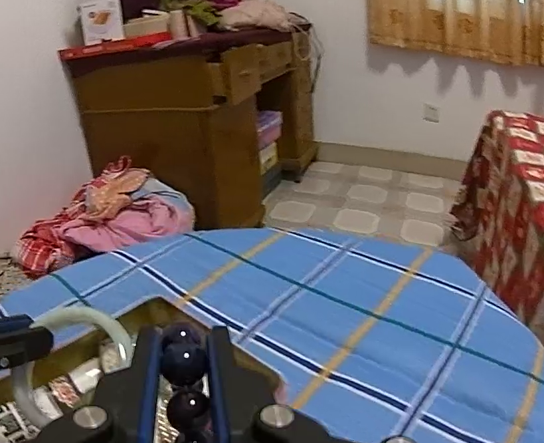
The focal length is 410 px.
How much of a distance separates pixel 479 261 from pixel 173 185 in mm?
1023

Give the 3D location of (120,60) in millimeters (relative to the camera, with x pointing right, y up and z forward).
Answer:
(-475, 539, 1201)

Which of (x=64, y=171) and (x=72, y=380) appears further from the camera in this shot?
(x=64, y=171)

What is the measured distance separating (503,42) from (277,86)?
119.5 centimetres

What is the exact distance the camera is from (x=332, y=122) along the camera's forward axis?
7.500ft

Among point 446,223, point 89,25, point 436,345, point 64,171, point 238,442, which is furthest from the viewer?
point 446,223

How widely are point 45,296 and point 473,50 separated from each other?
2066 mm

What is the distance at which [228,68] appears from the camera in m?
1.156

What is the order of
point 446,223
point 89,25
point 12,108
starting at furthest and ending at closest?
point 446,223 > point 89,25 > point 12,108

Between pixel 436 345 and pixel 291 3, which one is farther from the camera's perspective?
pixel 291 3

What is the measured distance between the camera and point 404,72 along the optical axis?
6.533 feet

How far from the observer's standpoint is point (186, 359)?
4.11 inches

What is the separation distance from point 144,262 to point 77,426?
1.256ft

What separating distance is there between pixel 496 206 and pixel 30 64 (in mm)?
1464

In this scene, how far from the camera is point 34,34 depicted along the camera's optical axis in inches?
43.44

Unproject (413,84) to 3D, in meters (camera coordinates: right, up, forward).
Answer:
(0.782, 0.715, 2.002)

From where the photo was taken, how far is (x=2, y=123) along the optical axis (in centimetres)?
106.5

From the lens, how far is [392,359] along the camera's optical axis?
306mm

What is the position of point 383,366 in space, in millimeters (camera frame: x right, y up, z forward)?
(92, -111, 301)

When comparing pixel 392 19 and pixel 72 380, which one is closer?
pixel 72 380

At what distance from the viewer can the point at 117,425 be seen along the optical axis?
0.230ft

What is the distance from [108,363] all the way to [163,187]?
3.586 feet

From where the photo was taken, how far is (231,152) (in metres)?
1.356
